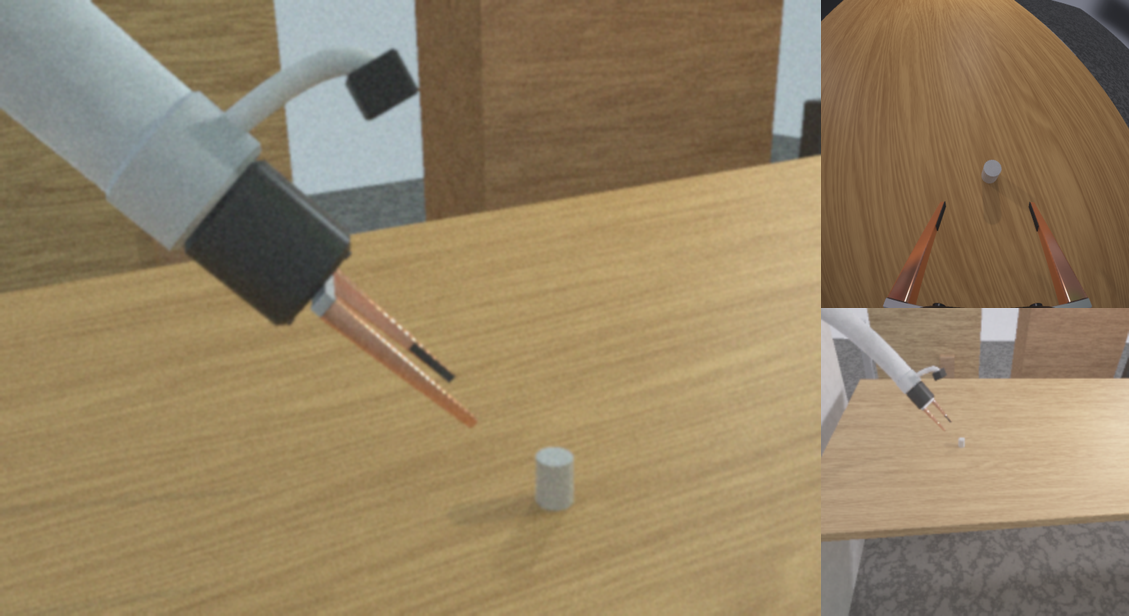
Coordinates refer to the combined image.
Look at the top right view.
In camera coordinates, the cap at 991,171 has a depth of 0.19 m.
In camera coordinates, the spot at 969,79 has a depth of 0.29 m.
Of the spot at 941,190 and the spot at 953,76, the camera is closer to the spot at 941,190.
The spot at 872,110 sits 0.25 m from the camera.
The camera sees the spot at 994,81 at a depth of 0.29 m.
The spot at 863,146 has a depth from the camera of 0.22 m.
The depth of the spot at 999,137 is 0.24 m.
